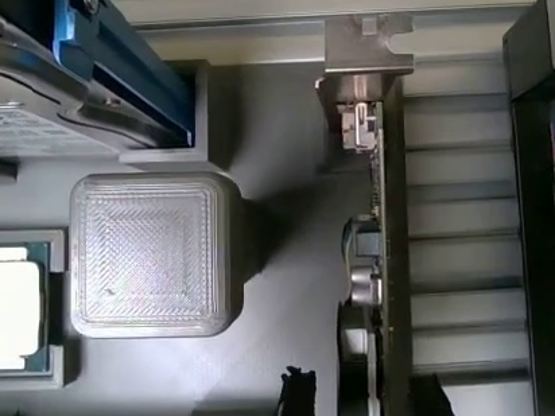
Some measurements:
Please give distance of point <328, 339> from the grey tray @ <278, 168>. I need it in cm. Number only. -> 7.7
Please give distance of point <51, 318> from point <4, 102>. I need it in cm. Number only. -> 12.5
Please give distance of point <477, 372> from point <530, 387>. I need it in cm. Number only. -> 2.3
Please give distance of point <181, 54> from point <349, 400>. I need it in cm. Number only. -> 16.7
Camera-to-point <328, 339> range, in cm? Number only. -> 22.7
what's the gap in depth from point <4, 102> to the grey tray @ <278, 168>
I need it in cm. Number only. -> 9.8
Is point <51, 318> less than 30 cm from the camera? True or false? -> True
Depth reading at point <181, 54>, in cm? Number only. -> 24.3
